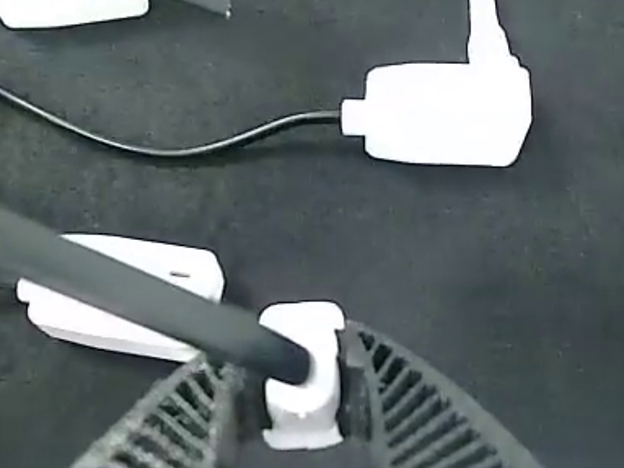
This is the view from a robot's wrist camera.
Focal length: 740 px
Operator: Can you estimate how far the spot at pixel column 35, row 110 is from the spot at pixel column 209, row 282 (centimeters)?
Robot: 9
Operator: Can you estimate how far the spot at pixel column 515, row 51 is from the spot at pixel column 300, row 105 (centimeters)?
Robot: 8
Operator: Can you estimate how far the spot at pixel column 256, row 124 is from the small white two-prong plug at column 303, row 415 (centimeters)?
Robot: 14
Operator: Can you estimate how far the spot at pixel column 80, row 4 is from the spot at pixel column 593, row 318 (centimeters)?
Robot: 19
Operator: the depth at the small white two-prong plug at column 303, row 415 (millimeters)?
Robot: 119
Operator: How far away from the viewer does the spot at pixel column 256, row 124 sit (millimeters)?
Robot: 247
